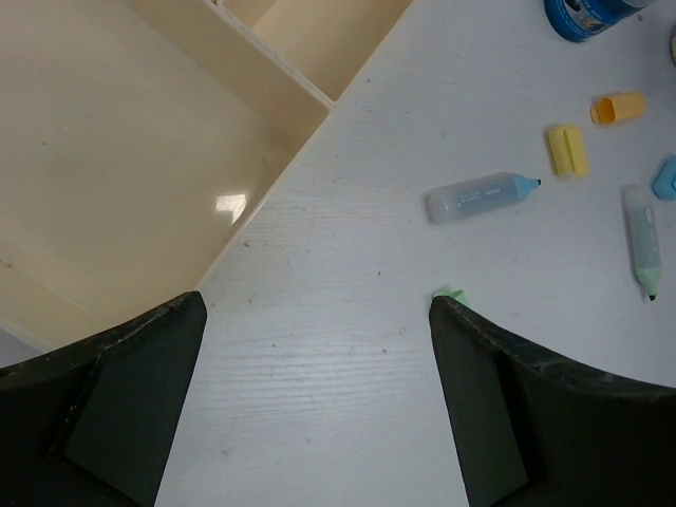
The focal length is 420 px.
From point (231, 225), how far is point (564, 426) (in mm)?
225

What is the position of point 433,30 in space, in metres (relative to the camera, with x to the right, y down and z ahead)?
(0.079, -0.173, 0.313)

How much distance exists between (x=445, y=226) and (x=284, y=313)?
0.137 meters

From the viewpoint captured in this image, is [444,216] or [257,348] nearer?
[257,348]

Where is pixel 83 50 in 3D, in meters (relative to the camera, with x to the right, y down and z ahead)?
(-0.141, -0.119, 0.236)

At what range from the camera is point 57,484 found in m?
0.076

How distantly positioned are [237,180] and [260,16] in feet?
0.358

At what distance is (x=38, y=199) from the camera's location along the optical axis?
0.748 feet

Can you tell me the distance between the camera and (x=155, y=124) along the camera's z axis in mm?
247

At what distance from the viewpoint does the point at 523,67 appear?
34.0 centimetres

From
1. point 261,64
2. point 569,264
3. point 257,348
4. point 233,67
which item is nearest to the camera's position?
point 261,64

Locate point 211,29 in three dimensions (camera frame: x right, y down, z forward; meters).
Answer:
(-0.060, -0.116, 0.208)

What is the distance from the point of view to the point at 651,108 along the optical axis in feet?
1.269

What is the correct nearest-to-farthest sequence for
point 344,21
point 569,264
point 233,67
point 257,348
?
point 233,67 → point 257,348 → point 344,21 → point 569,264

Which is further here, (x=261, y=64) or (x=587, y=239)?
(x=587, y=239)

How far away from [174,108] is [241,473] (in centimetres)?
23.2

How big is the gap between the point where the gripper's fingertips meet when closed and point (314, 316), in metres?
0.132

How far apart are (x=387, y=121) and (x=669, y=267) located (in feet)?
1.032

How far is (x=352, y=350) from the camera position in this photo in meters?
0.287

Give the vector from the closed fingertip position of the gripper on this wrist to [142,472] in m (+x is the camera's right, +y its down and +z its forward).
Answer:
(-0.043, 0.038, -0.045)

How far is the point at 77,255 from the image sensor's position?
0.234 meters

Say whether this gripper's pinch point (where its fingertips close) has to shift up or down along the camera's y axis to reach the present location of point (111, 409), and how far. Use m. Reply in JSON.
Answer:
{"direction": "down", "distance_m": 0.017}

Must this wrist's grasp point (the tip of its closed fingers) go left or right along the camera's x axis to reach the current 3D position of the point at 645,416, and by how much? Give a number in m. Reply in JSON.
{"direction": "right", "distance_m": 0.042}

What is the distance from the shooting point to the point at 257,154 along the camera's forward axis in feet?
0.873

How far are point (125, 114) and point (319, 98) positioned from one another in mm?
121

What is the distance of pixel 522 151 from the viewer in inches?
13.27

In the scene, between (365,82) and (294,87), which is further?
(365,82)
